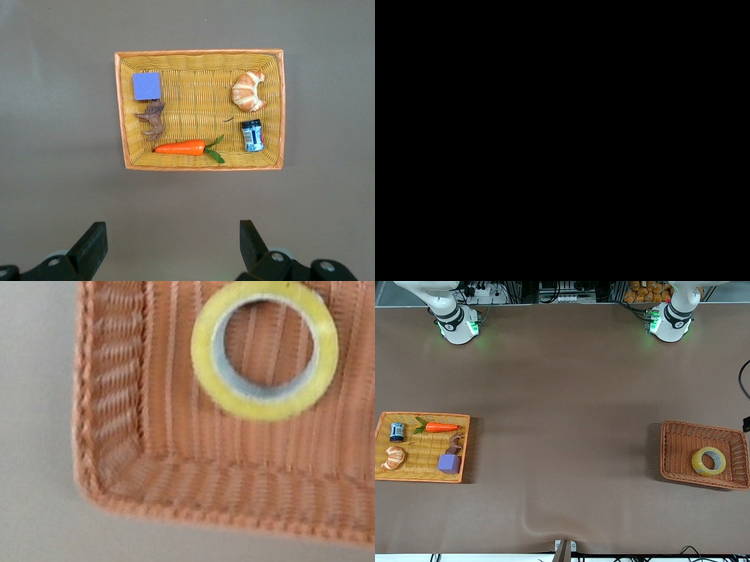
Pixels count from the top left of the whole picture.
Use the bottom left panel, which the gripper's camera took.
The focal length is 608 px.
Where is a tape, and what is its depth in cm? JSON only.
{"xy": [263, 409], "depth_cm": 47.2}
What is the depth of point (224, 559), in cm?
54.6
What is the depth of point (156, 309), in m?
0.510
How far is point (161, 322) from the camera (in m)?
0.512
